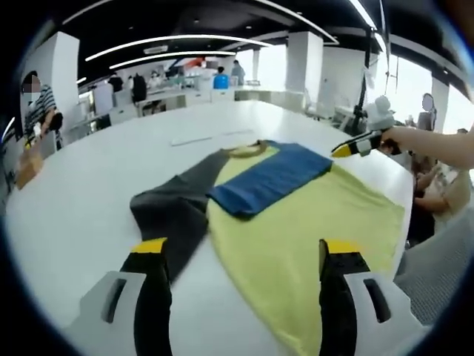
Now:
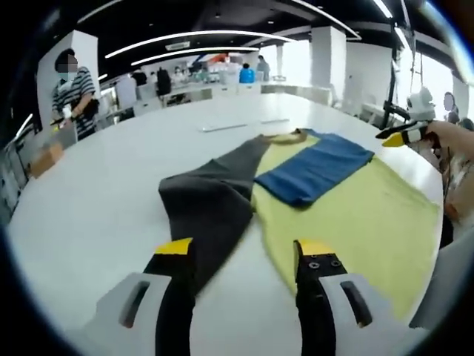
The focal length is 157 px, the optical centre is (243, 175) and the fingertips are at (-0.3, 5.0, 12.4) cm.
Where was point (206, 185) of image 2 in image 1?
[168, 201]
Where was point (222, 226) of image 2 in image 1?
[181, 238]
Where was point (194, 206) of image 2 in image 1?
[159, 220]
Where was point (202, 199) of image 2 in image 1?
[165, 214]
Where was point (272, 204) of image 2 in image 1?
[222, 216]
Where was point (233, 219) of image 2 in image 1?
[190, 231]
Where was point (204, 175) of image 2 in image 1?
[168, 191]
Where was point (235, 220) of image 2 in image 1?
[191, 232]
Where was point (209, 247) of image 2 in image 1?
[171, 256]
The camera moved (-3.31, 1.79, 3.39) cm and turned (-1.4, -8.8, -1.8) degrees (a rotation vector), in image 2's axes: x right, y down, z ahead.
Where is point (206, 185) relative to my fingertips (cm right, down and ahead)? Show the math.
Match in image 1: (168, 201)
Lens distortion: too large to triangulate
Depth by eye ≈ 18.2 cm
Right of the camera = (x - centre x) · depth / focal length = (206 - 243) · 18.2 / 157 = -4.3 cm
Down from the camera = (y - centre y) · depth / focal length = (185 - 175) · 18.2 / 157 = 1.2 cm
From the fingertips = (right, down, depth) - fingertips = (-4.3, 1.2, 18.2) - (-0.3, 5.0, 12.4) = (-4.0, -3.8, 5.8) cm
Would the fingertips close on that exact spot? no
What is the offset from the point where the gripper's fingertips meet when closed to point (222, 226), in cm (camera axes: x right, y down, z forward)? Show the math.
Match in image 1: (181, 238)
Lens distortion: too large to triangulate
Depth by eye ≈ 16.3 cm
Right of the camera ≈ -2.3 cm
Down from the camera ≈ 5.5 cm
From the fingertips = (right, down, depth) - fingertips = (-2.3, 5.5, 16.3) - (-0.3, 5.0, 12.4) = (-2.0, 0.5, 3.9) cm
Would the fingertips close on that exact spot? no
